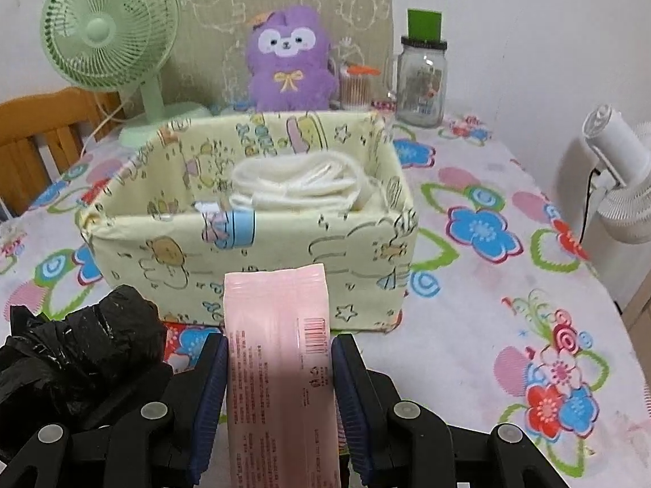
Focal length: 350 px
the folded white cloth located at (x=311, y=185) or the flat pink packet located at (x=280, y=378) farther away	folded white cloth
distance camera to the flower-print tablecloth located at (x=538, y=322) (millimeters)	212
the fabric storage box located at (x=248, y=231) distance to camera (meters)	0.17
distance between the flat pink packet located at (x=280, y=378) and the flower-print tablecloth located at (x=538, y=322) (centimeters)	22
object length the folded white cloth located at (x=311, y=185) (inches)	3
